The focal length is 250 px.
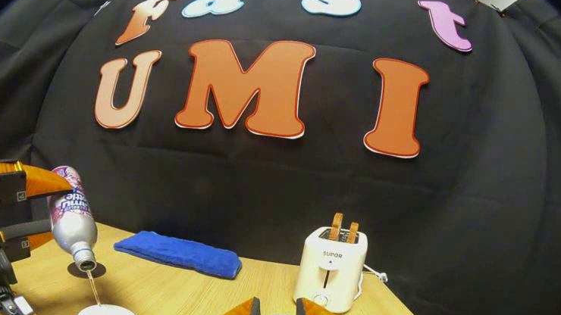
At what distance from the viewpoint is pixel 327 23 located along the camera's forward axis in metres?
0.600

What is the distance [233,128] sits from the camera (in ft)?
2.109

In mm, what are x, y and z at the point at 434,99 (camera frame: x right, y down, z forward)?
(393, -186, 521)

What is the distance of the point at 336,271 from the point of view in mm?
370

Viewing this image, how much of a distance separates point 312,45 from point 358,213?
0.523 m

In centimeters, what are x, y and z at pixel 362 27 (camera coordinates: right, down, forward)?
(23.3, -43.5, 57.9)

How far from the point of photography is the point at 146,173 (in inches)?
26.80

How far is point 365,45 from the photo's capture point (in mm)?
571

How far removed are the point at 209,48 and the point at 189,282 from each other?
2.404 feet

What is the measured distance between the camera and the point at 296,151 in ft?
1.998

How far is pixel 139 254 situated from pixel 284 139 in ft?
1.727

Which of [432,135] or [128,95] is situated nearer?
[432,135]

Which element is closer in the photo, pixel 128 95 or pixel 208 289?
pixel 208 289

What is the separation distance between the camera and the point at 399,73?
1.785 ft

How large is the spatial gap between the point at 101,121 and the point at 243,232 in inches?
26.69

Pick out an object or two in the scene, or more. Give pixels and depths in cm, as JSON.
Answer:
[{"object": "wooden table", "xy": [167, 302], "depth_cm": 34.5}, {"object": "blue folded cloth", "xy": [177, 253], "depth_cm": 56.2}, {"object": "cream toaster", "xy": [332, 268], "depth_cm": 36.8}]

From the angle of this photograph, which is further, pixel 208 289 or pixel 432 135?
pixel 432 135

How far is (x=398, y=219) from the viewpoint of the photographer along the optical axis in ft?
1.796
